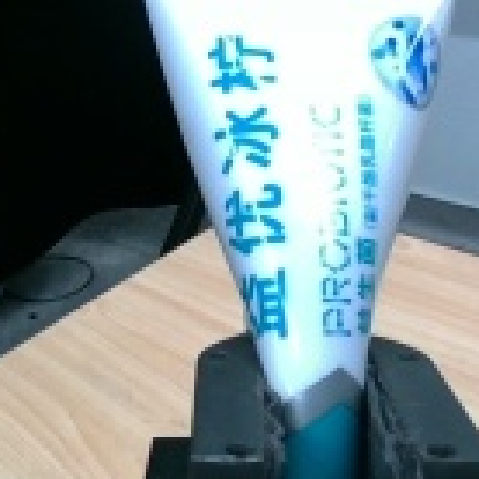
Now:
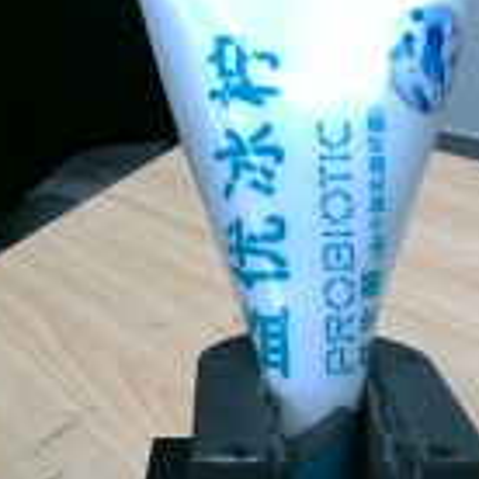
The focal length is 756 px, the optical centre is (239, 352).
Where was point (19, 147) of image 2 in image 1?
[32, 209]
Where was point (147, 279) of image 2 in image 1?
[170, 375]
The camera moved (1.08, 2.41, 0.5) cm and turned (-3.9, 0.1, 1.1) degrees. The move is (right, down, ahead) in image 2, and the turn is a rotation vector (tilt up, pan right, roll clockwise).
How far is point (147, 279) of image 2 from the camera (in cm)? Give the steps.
Match in image 1: (170, 375)
Lens distortion: small
Without the rotation = (170, 375) rotated by (3.9, -0.1, -1.1) degrees = (169, 325)
Parallax in y = 325 - 279 = 46 px
Pixels from centre = 325 - 352 = -27 px
Depth = (focal length * move down - pixels from centre * move ahead) / parallax = (756 * 2.41 - (-27) * 0.5) / 46 = (1821.96 - (-13.5)) / 46 = 1835.46 / 46 = 39.9 cm
